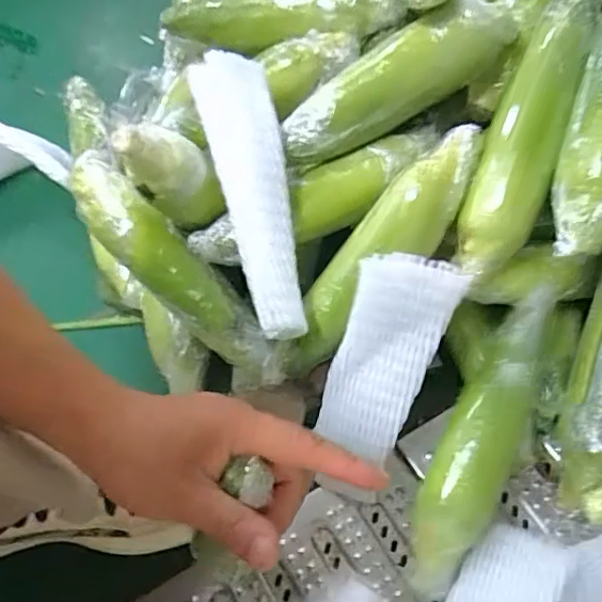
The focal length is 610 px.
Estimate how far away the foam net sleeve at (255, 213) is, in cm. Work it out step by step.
Edge pixels: (218, 50), (300, 336)
True size ≈ 22.8 cm
Apparent size = sqrt((300 - 218)^2 + (336 - 50)^2) = 298 px
Depth = focal length * true size / apparent size = 610 * 22.8 / 298 = 46.7 cm
